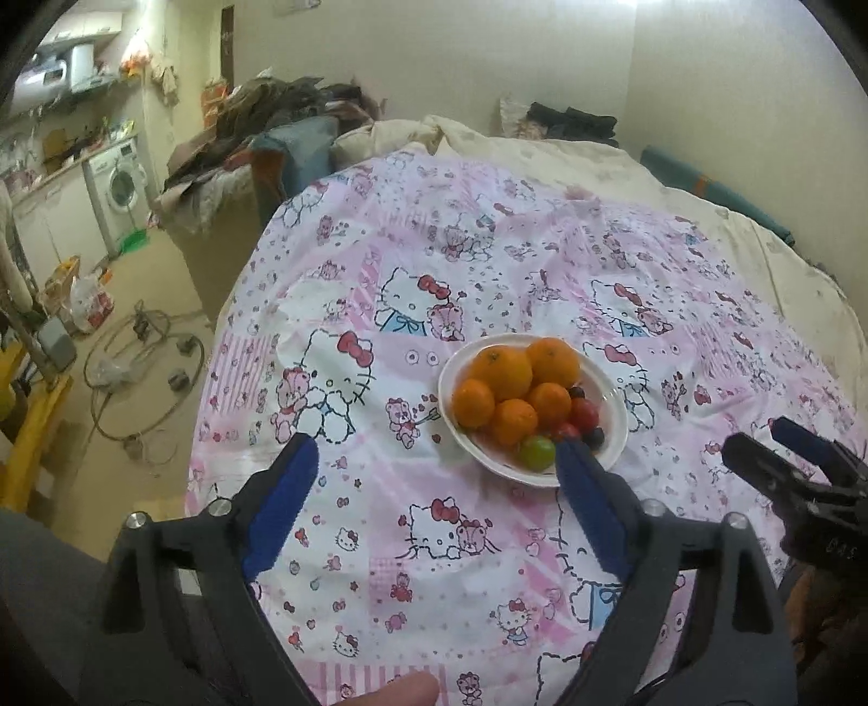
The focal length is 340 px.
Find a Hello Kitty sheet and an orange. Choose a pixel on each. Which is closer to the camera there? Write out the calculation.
Hello Kitty sheet: at (414, 560), depth ≈ 20.6 cm
Orange: at (504, 369), depth ≈ 30.5 cm
Compare the depths: 20.6 < 30.5
Closer to the camera: Hello Kitty sheet
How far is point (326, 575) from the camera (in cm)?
18.3
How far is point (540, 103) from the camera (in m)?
1.306
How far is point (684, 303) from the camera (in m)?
0.430
